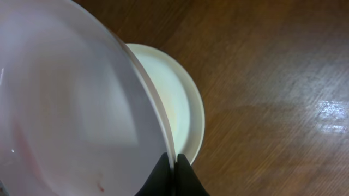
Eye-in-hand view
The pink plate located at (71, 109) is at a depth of 121 mm.
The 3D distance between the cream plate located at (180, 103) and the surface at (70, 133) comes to 129 mm.
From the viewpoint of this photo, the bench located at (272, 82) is 210 mm away.
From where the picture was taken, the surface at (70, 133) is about 128 mm away.
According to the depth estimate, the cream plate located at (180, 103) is 224 mm from the camera.
